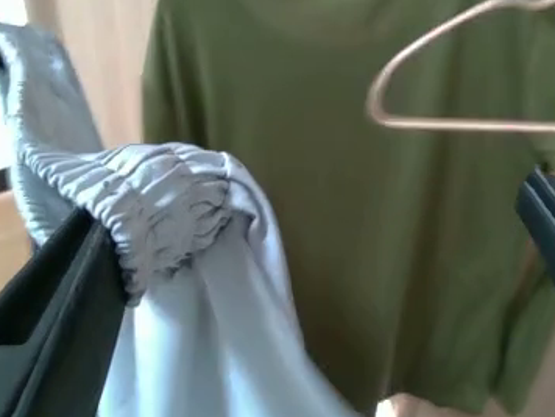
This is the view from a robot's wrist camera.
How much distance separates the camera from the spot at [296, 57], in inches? About 19.7 in.
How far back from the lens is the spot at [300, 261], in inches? The camera is 23.2 in from the spot at [300, 261].
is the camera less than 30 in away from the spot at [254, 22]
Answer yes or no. Yes
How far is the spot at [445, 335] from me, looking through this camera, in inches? 24.3 in, roughly.
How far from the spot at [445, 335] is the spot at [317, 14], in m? Around 0.405 m, point to point.
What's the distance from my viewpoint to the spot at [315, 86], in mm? 508 mm.
